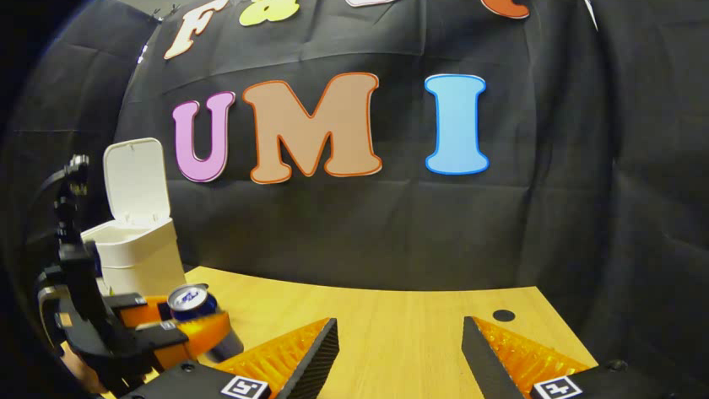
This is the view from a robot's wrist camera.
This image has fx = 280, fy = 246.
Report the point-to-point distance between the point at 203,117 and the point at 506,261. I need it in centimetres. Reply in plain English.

Somewhere around 106.7 cm.

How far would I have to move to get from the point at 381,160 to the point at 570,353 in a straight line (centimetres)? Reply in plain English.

Roughly 69.7 cm.

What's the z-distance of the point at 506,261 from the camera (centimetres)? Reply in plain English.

About 69.2 cm.

